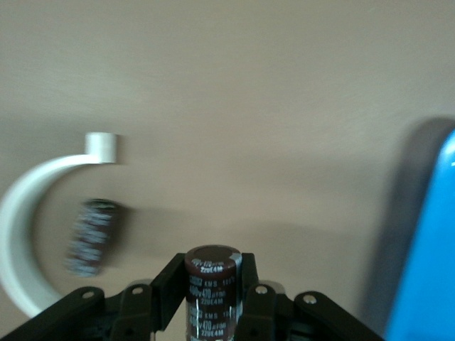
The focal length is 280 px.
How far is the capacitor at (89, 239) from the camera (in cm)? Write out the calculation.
Actual span ~ 6.7 cm
Opposite edges: (76, 275), (105, 199)
Span in pixels = sqrt((105 - 76)**2 + (275 - 199)**2) = 81 px
Depth = focal length * actual span / span in pixels = 280 * 6.7 / 81 = 23.2 cm
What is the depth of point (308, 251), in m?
0.26
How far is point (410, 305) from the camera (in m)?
0.24
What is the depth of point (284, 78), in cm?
23.7
